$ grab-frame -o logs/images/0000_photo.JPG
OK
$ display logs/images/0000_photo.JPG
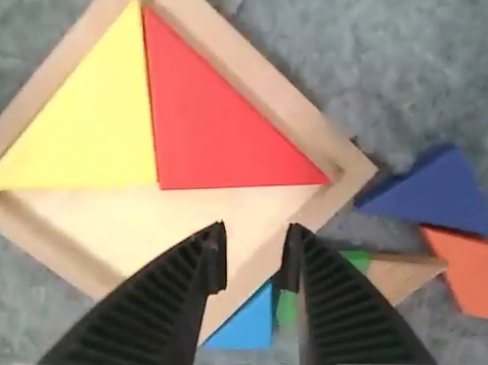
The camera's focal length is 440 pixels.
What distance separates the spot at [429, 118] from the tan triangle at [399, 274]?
The Euclidean distance from the spot at [429, 118] to the tan triangle at [399, 274] measures 7.0 centimeters.
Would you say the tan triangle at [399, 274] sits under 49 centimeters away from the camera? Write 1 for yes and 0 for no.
1
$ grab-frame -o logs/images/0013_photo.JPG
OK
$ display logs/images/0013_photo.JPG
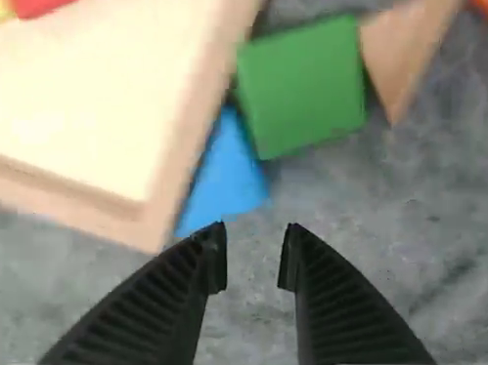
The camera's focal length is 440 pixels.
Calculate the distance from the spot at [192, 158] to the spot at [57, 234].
distance from the spot at [192, 158] to the spot at [57, 234] is roughly 6.0 centimeters
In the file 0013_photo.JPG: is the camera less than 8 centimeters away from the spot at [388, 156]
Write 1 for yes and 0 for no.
0
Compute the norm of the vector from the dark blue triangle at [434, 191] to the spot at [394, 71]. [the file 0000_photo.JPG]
The vector from the dark blue triangle at [434, 191] to the spot at [394, 71] has a length of 5.3 centimeters.
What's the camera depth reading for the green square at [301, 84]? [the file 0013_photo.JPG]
The image puts the green square at [301, 84] at a depth of 13.0 centimeters.
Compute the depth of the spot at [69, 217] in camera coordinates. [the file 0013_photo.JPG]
The image puts the spot at [69, 217] at a depth of 14.6 centimeters.
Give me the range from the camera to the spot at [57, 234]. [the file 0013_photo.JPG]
From where the picture was taken, the spot at [57, 234] is about 16.0 centimeters away.
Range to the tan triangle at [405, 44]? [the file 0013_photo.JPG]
The depth of the tan triangle at [405, 44] is 12.6 centimeters.
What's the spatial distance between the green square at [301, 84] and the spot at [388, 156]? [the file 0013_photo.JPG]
Between the green square at [301, 84] and the spot at [388, 156], the distance is 4.1 centimeters.
